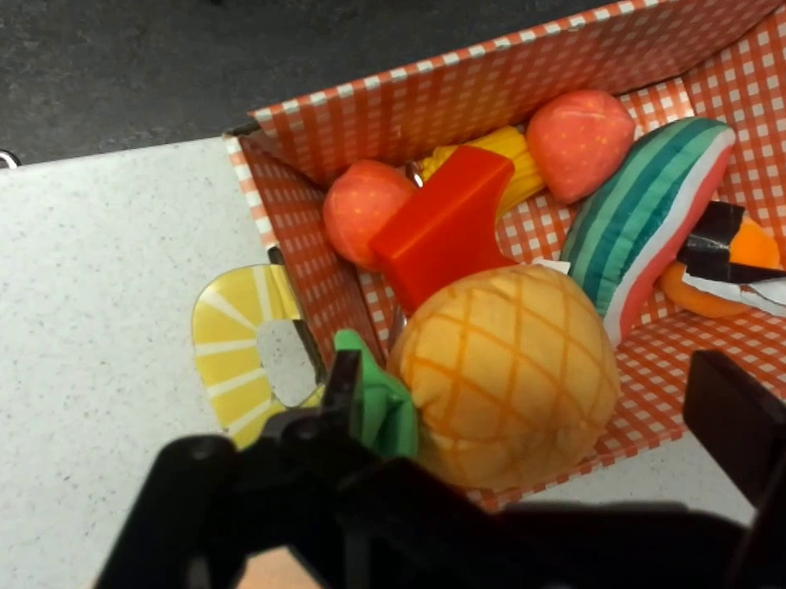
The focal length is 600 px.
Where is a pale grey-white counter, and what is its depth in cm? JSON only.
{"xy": [56, 326], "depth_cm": 31.6}
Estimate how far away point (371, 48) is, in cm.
117.2
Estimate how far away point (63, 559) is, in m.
0.327
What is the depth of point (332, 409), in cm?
12.5
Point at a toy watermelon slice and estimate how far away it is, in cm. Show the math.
Position in the image: (646, 216)
Edge pixels: (598, 189), (682, 242)
Size in the image = √((682 − 598)² + (242 − 189)²) = 99 px
Actual size ≈ 4.8 cm
Distance = focal length × actual size / size in the image = 600 × 4.8 / 99 = 29.1 cm
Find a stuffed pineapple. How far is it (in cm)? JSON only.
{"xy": [511, 372], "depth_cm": 21.2}
